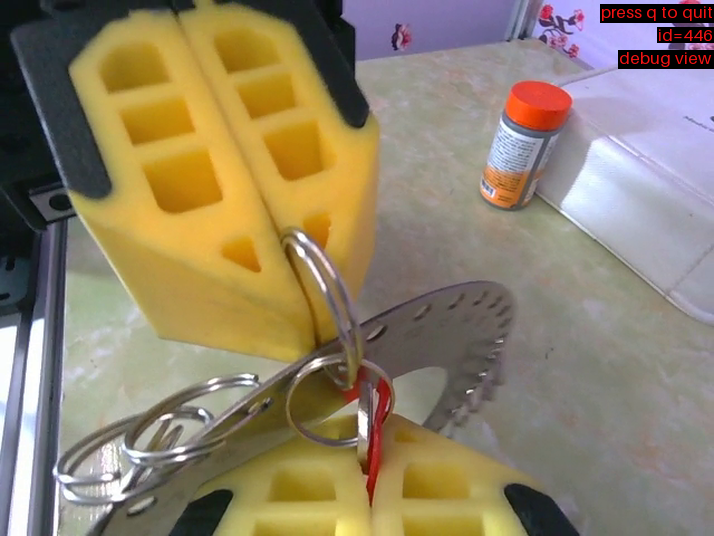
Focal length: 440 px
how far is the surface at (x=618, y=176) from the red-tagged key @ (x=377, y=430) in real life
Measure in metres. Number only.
0.370
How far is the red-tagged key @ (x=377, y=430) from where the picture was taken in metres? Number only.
0.076
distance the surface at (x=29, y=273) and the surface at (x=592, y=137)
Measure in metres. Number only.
0.478
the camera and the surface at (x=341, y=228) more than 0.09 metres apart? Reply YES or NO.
NO.
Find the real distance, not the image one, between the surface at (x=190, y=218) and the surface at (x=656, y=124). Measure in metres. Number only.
0.435
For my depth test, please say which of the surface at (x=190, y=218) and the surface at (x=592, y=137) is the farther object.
surface at (x=592, y=137)
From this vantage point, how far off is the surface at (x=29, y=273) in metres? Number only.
0.342
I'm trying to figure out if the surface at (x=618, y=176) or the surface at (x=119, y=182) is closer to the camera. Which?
surface at (x=119, y=182)
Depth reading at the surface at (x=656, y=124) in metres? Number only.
0.373
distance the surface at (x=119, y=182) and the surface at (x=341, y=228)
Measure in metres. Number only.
0.034
